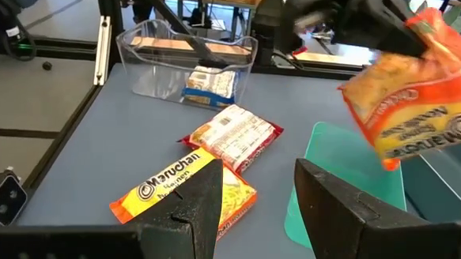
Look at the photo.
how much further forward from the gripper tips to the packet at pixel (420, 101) 12.7 cm.
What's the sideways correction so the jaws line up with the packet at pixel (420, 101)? 15.1 cm right.
